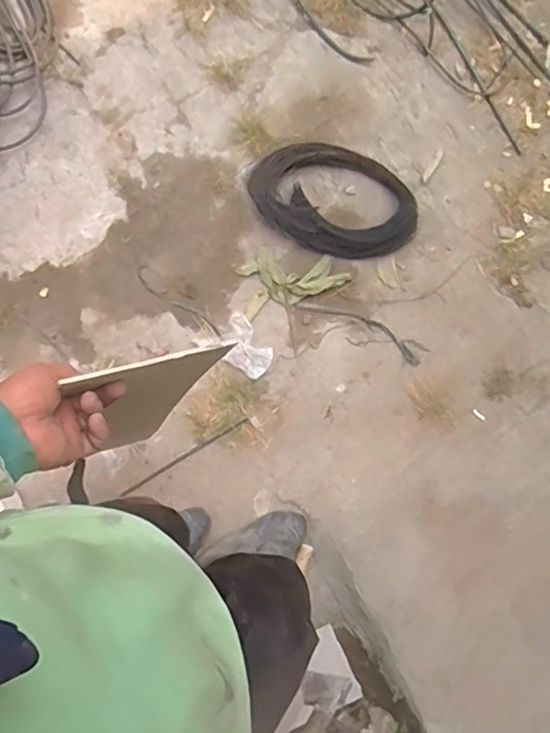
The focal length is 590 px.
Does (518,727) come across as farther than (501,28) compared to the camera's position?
No

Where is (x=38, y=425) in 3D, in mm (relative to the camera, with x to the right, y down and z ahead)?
(-194, 49, 482)

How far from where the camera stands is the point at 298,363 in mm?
1437

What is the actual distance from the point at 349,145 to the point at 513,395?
2.408 ft

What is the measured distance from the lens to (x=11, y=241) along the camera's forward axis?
4.906ft

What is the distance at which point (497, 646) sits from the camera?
1.16 metres

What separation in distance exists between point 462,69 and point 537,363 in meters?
0.84

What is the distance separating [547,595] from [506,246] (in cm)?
81.8

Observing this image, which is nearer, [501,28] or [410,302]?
[410,302]

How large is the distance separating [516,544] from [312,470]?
1.484 feet

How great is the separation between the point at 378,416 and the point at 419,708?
59.3 centimetres

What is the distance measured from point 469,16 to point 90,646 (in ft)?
6.12

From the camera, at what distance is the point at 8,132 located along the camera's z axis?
1537 mm

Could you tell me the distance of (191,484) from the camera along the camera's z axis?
1.37m

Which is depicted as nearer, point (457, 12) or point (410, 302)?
point (410, 302)

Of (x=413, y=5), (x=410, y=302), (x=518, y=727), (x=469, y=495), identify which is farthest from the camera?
(x=413, y=5)

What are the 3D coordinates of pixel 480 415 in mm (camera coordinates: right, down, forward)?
(469, 111, 1335)

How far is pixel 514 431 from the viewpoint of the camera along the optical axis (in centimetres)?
130.8

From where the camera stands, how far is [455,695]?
3.729 feet

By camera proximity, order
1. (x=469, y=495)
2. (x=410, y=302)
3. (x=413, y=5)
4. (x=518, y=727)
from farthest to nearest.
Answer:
1. (x=413, y=5)
2. (x=410, y=302)
3. (x=469, y=495)
4. (x=518, y=727)

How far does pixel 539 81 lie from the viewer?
5.256ft

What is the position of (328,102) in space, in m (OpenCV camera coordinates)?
(0.143, -0.707, 1.570)

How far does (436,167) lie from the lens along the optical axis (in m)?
1.53
